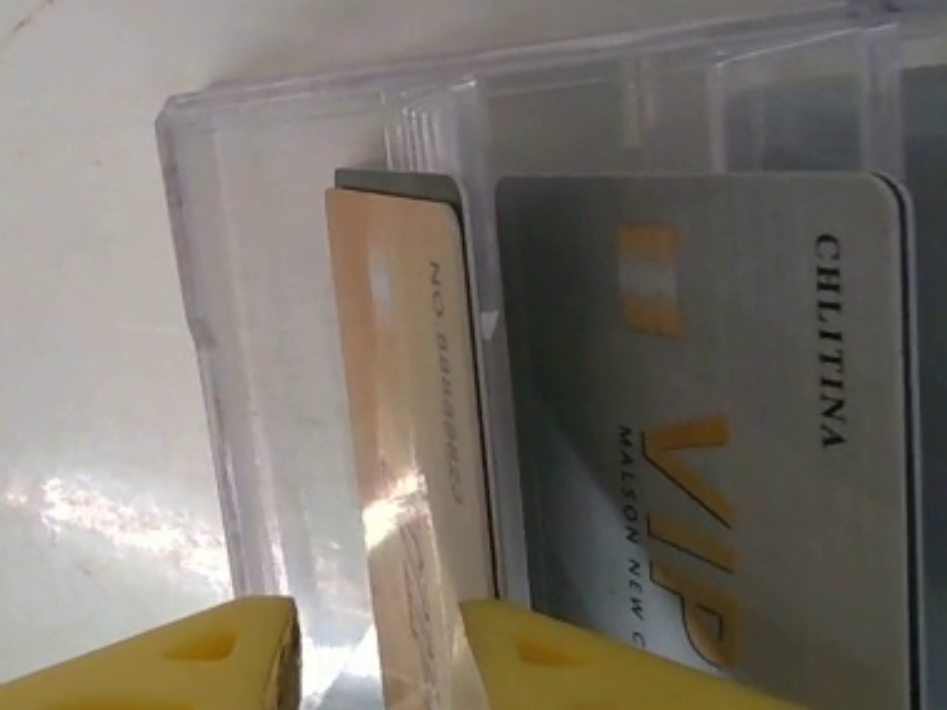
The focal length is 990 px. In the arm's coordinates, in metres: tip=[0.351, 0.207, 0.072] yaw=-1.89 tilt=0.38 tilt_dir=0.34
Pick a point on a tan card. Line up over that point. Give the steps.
Tan card: at (398, 246)
Where the gripper would land: (465, 448)
Error right in the picture ≈ -0.002 m
Error up in the picture ≈ 0.036 m
Picture right, in the arm's axes = (cos(yaw), sin(yaw)) = (cos(-1.89), sin(-1.89)) = (-0.314, -0.949)
Picture up, in the arm's axes = (-sin(yaw), cos(yaw)) = (0.949, -0.314)
Move = error right × picture right + error up × picture up = -0.002 × (-0.314, -0.949) + 0.036 × (0.949, -0.314) = (0.035, -0.009) m
New position = tip + move = (0.351, 0.207) + (0.035, -0.009) = (0.386, 0.198) m
Length of the move = √(0.035² + (-0.009)²) = 0.036 m
Lined up before moving (within 0.02 m)? 0.036 ≥ 0.02, so no
